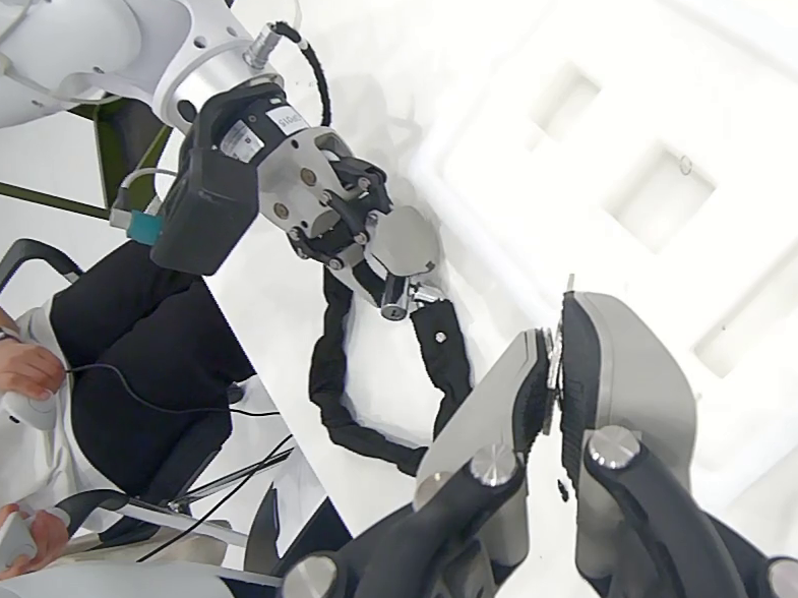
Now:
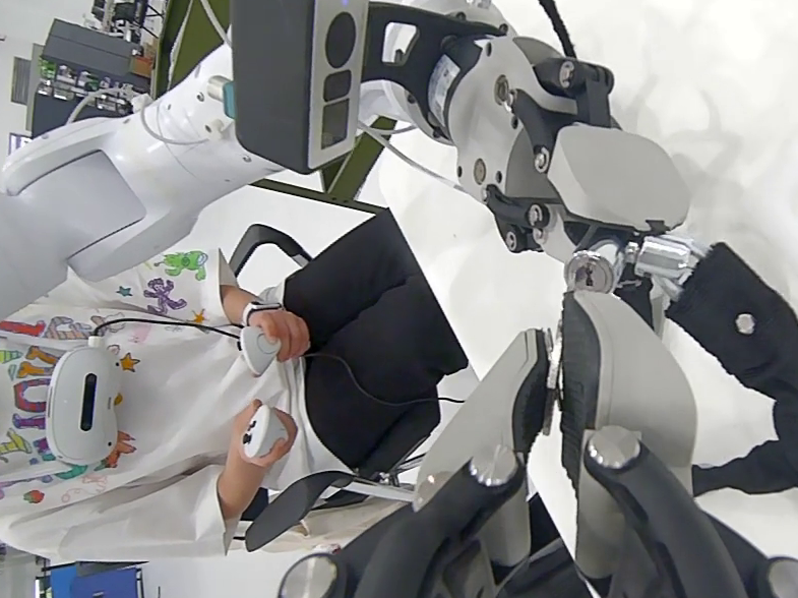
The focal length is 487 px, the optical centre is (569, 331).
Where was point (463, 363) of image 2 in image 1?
[250, 370]
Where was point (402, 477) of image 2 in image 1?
[195, 507]
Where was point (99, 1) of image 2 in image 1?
out of view
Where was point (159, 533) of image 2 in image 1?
out of view
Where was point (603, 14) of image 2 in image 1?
[343, 45]
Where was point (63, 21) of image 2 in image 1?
out of view
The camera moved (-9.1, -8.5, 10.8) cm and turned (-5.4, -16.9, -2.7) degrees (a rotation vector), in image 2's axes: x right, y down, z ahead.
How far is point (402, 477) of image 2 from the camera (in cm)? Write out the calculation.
In image 1: (195, 507)
Lens distortion: too large to triangulate
Depth ≈ 100.5 cm
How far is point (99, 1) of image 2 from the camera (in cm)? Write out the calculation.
In image 1: out of view, so can't triangulate
Depth ≈ 368.5 cm
